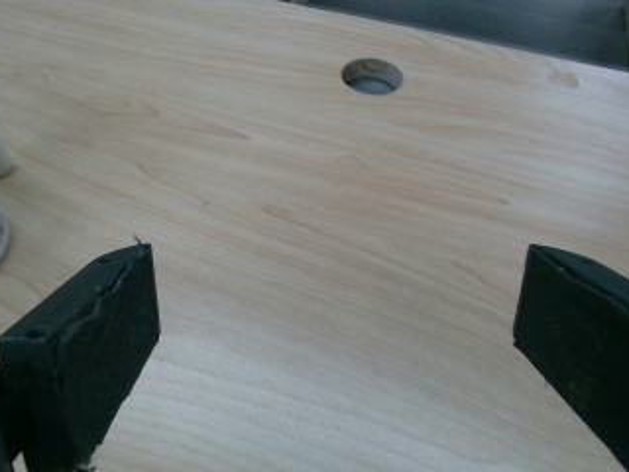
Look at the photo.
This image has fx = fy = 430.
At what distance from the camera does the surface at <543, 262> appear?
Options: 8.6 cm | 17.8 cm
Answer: 8.6 cm
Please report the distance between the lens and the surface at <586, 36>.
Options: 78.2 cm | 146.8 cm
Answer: 146.8 cm
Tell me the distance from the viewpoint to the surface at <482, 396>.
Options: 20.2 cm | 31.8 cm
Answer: 20.2 cm
